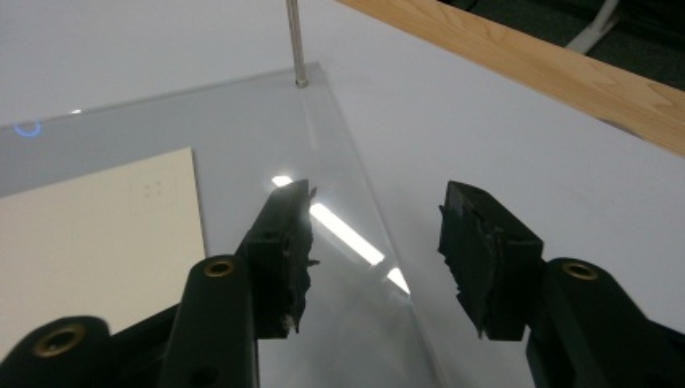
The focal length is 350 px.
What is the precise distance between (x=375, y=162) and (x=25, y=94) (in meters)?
0.242

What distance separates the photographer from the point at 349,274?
0.156 m

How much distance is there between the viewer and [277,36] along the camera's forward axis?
0.267m

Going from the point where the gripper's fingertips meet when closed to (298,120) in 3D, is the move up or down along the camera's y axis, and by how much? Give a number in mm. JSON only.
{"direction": "up", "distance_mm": 51}

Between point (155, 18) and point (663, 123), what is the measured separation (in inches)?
15.04

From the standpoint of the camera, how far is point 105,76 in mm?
244

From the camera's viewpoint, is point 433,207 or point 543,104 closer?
point 433,207

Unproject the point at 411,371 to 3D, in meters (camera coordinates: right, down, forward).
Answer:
(0.026, 0.068, 0.133)

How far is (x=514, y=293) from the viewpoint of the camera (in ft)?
0.242

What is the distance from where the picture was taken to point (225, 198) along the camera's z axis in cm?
18.1

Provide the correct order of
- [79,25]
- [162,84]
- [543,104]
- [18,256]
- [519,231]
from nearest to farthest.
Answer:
[519,231]
[18,256]
[543,104]
[162,84]
[79,25]

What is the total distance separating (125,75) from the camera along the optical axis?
0.245 meters

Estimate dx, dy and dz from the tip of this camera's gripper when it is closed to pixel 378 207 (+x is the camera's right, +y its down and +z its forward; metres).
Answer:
(0.010, 0.000, 0.063)

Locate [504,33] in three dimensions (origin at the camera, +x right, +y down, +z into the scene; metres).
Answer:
(0.138, -0.135, 0.294)

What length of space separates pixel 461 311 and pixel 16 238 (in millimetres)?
212

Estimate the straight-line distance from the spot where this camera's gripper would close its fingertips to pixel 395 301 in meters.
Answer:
0.055

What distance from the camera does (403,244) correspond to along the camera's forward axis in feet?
0.536

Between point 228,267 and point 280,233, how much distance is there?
12mm

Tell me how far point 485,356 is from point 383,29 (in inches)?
9.10

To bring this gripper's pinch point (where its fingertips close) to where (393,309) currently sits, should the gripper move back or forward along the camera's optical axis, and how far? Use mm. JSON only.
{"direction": "forward", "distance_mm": 34}

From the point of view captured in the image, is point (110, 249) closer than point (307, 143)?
Yes

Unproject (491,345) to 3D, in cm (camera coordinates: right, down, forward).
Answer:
(5.9, 6.0, 13.7)

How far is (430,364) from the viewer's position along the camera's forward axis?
5.28 inches

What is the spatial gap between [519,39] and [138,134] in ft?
0.970

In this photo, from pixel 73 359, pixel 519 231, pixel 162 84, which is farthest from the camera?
pixel 162 84

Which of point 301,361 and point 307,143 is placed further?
point 307,143

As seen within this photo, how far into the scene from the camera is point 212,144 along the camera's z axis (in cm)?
20.3
